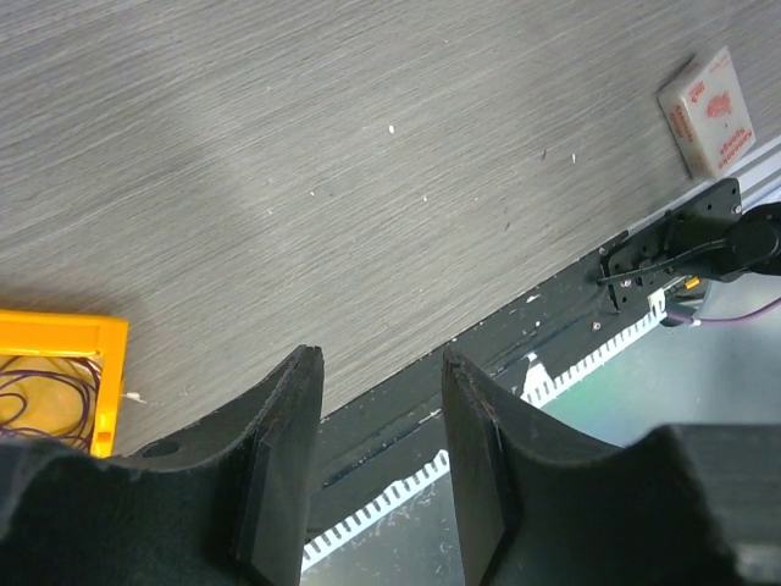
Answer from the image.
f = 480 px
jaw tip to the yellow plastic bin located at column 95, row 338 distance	22.9 centimetres
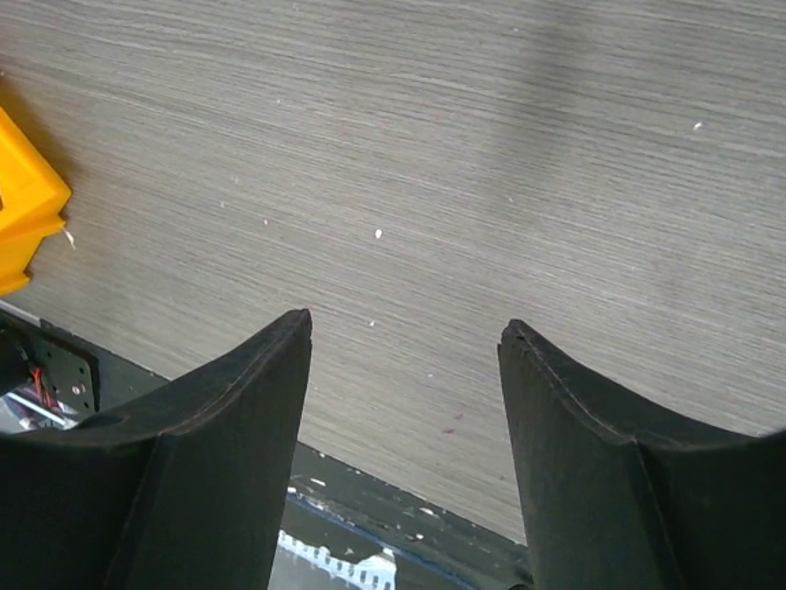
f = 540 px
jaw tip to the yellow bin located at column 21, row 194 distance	34.3 centimetres
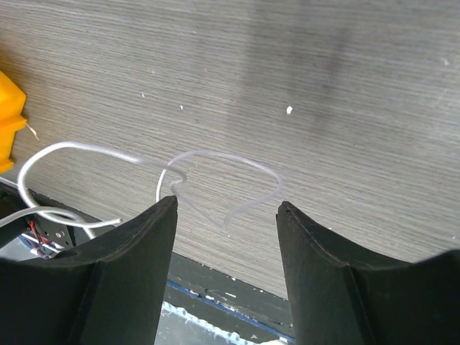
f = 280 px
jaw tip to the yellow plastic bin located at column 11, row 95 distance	22.9 centimetres
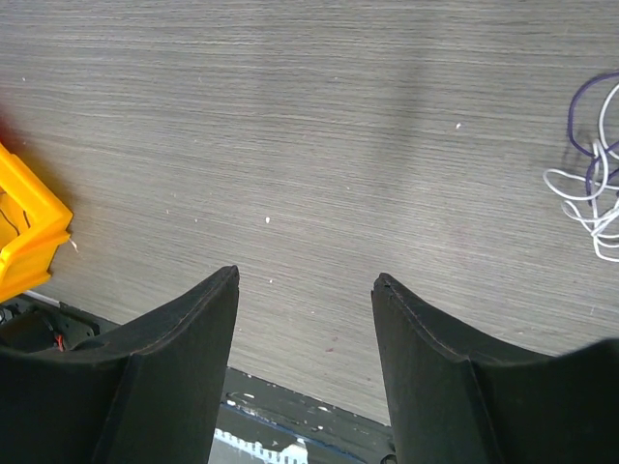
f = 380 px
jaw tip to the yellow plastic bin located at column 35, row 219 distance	37.6 centimetres
